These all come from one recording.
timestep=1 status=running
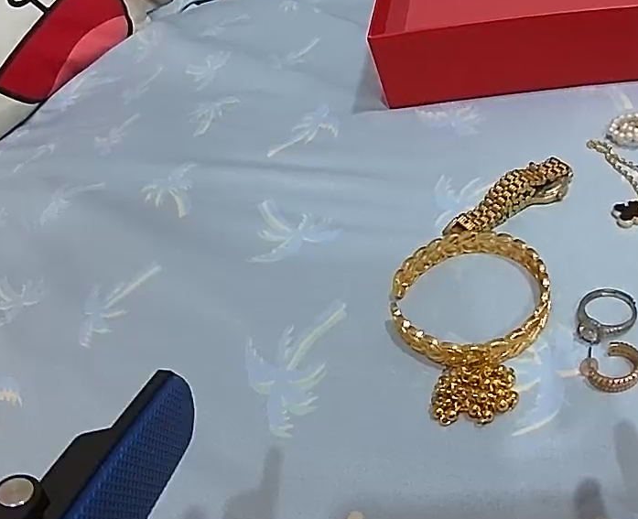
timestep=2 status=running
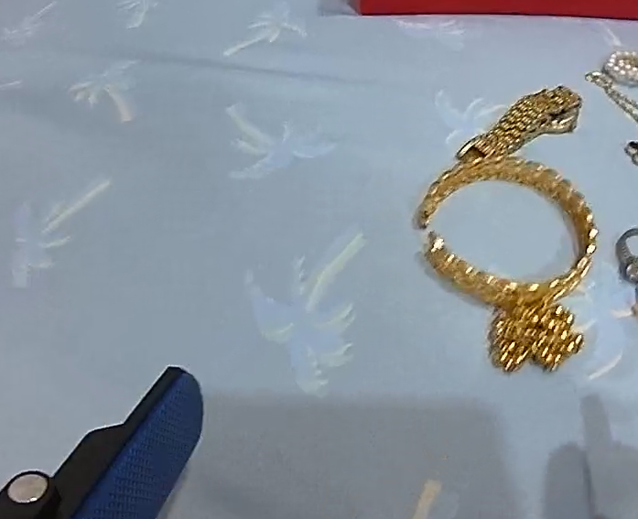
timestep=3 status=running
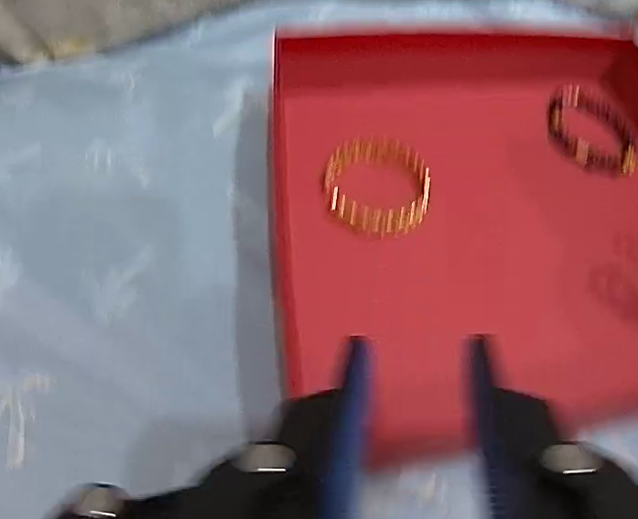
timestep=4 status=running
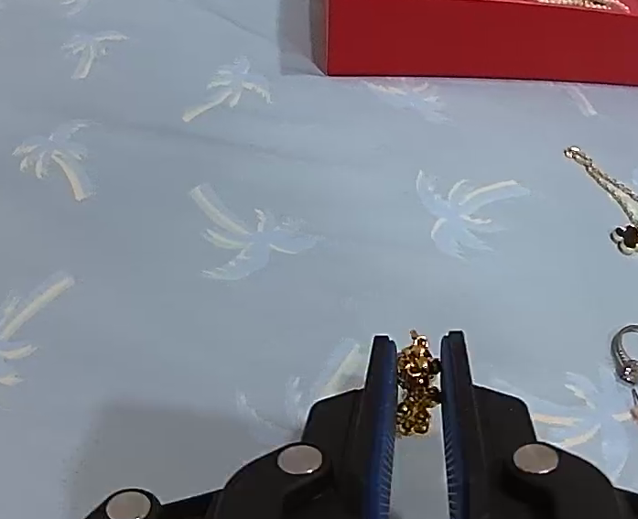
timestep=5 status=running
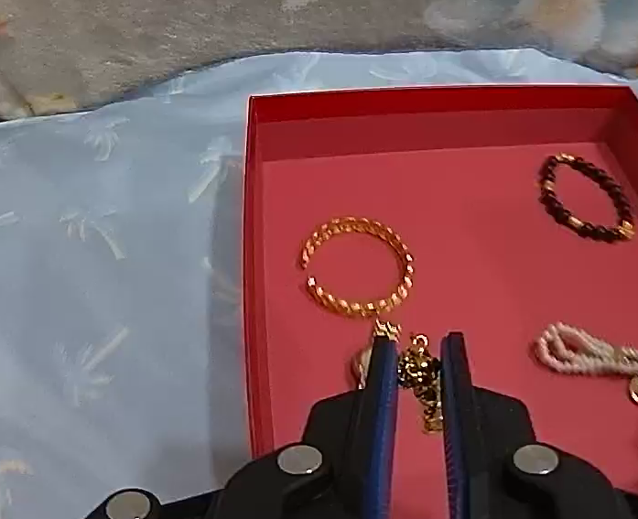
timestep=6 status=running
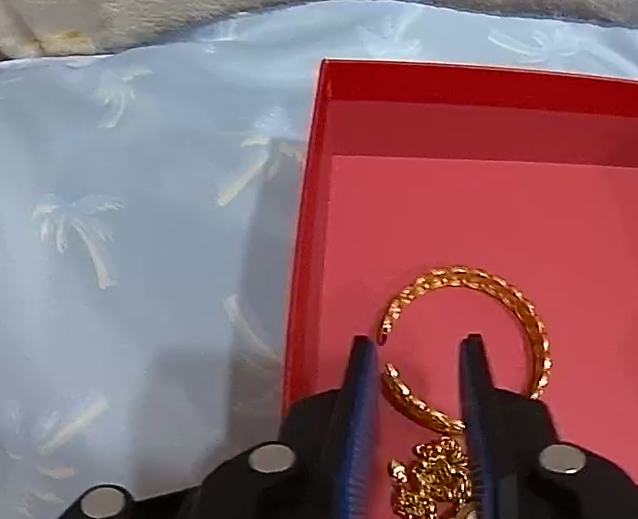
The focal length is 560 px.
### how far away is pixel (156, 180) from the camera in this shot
23.7 cm

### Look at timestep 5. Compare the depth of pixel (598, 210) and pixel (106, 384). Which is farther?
pixel (598, 210)

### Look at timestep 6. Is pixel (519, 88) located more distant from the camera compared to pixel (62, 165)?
no

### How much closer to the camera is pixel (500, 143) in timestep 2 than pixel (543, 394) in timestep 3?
3.6 cm

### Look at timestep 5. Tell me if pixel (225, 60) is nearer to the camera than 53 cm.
yes

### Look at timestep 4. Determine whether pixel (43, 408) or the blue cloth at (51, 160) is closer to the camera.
pixel (43, 408)

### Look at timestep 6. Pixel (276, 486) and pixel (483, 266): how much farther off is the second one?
11.9 cm

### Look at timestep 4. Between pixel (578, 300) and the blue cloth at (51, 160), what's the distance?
21.8 cm

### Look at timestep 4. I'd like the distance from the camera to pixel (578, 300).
18.0 cm

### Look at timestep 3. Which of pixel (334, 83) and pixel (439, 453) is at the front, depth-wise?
pixel (439, 453)

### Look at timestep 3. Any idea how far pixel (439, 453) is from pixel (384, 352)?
5.8 cm

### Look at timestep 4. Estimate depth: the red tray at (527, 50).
25.1 cm

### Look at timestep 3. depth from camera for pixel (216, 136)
34.2 cm

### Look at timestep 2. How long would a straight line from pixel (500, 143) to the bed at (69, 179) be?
17.1 cm

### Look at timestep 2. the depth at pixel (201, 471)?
13.8 cm

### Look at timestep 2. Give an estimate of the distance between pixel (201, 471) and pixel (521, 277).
10.8 cm

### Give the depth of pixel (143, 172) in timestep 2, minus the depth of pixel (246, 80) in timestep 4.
-5.2 cm

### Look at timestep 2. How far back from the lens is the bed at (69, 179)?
21.2 cm

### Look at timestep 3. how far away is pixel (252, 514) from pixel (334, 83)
31.1 cm

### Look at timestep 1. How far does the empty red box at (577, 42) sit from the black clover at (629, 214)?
11.5 cm

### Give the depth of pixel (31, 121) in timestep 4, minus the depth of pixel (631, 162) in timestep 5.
-7.6 cm

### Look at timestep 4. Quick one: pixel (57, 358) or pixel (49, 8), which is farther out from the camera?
pixel (49, 8)

